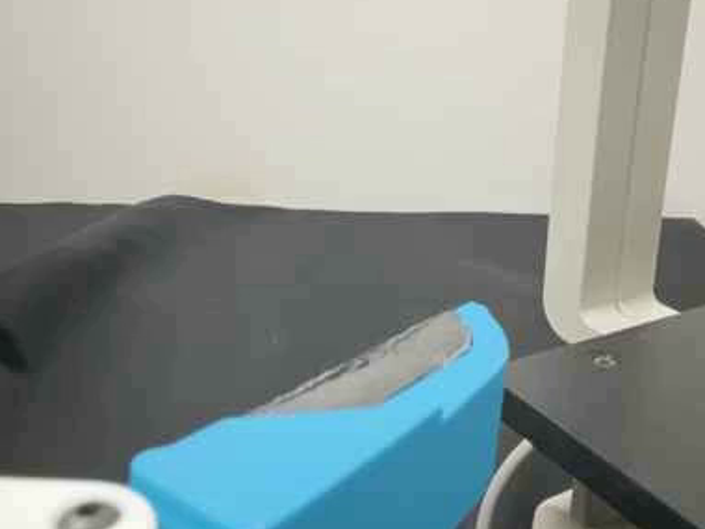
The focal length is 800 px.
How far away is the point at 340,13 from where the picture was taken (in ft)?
3.305

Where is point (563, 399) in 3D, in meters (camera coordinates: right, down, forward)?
(0.064, 0.041, 0.245)

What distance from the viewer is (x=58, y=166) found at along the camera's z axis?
3.694 feet

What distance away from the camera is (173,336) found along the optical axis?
27.95 inches

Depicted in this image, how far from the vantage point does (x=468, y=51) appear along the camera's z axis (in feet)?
3.297

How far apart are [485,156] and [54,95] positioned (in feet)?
1.894

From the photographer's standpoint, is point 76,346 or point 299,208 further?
point 299,208

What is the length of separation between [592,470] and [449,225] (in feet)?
2.610

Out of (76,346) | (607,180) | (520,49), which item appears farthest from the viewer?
(520,49)

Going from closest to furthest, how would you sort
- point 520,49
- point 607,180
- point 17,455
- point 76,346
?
1. point 607,180
2. point 17,455
3. point 76,346
4. point 520,49

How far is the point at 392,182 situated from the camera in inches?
42.49

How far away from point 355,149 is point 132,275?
14.33 inches

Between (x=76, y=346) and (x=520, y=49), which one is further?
(x=520, y=49)

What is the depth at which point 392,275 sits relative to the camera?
2.777 feet

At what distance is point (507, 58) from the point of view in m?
1.003

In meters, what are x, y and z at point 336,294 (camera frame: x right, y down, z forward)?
(-0.015, 0.029, 0.799)

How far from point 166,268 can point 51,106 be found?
37.7 centimetres

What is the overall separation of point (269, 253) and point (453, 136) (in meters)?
0.308

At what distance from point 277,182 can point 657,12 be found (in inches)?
32.90

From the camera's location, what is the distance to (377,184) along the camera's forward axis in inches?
42.62

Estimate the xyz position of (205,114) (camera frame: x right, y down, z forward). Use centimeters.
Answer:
(-19.6, -20.1, 107.5)

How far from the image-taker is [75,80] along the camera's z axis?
1077 mm

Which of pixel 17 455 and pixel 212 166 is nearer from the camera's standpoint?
pixel 17 455
